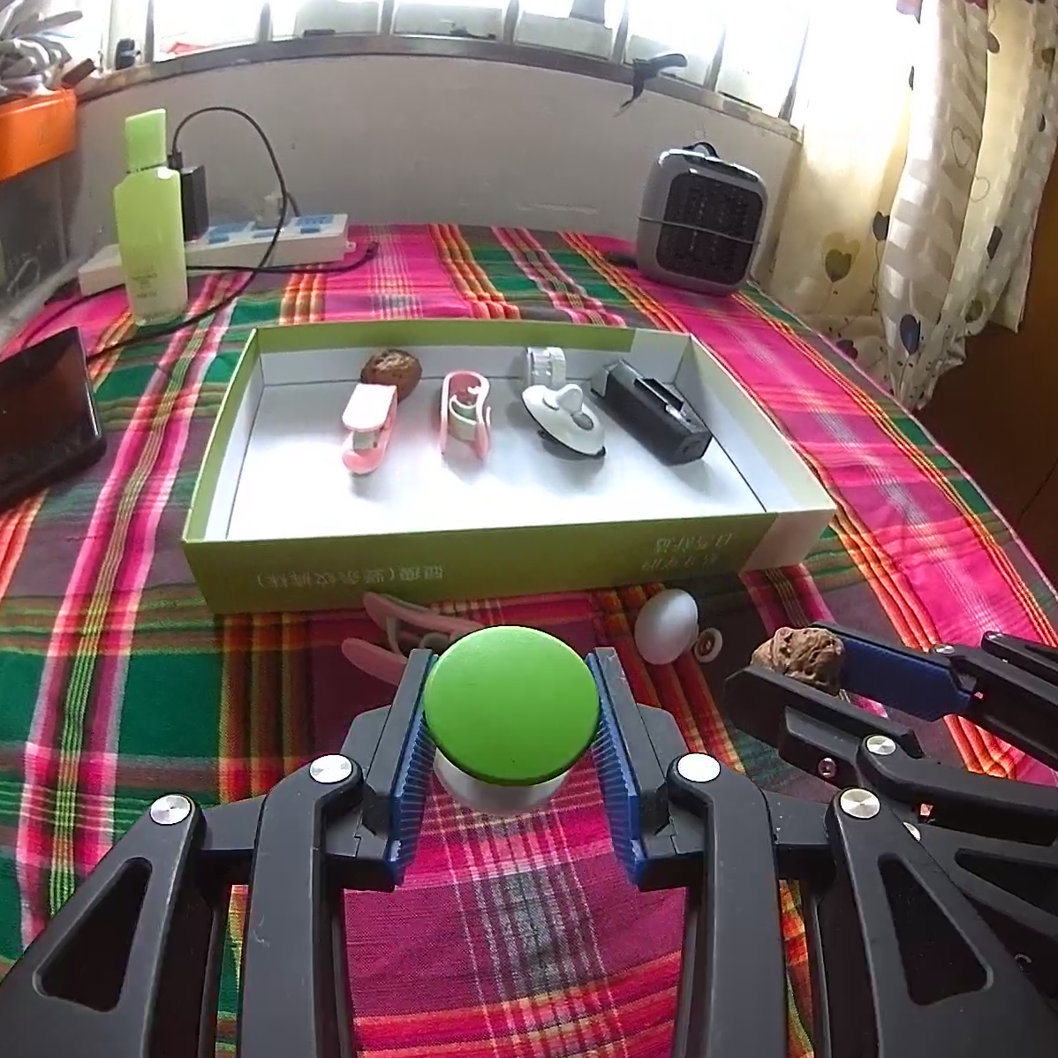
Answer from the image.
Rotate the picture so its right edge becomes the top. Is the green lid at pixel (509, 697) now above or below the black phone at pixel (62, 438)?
Above
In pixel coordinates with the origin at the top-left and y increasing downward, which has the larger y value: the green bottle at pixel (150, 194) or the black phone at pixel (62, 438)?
The black phone
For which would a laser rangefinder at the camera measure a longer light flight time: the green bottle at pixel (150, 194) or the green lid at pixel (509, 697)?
The green bottle
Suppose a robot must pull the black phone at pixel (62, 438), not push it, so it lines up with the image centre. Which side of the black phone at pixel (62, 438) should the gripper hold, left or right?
Right
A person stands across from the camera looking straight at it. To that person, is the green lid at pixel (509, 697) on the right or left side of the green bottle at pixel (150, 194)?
Left
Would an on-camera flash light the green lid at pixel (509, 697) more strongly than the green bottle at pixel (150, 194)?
Yes
